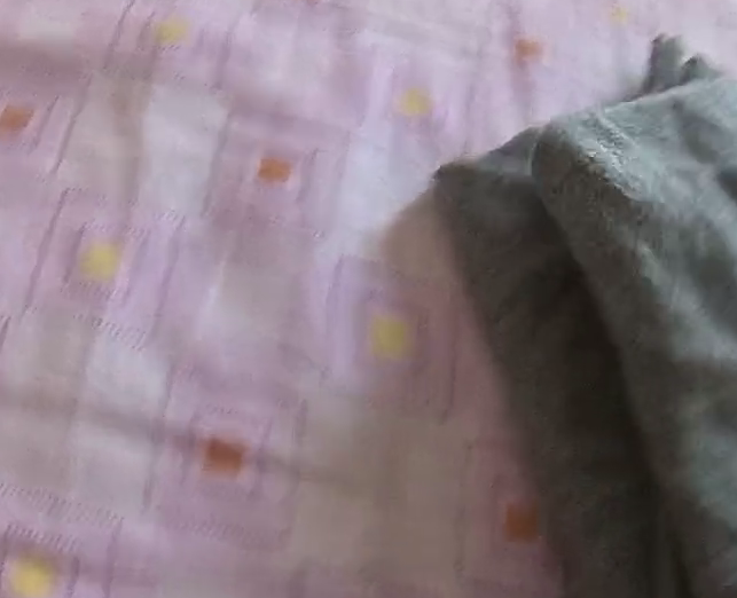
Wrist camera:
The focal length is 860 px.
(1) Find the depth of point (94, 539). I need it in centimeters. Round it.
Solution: 19 cm.
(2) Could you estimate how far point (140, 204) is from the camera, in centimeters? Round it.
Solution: 23 cm.
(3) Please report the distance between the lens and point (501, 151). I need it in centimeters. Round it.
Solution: 25 cm.
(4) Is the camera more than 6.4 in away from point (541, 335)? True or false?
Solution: True.
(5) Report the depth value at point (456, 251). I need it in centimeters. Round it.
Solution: 25 cm.
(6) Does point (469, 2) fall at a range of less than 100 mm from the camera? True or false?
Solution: False.
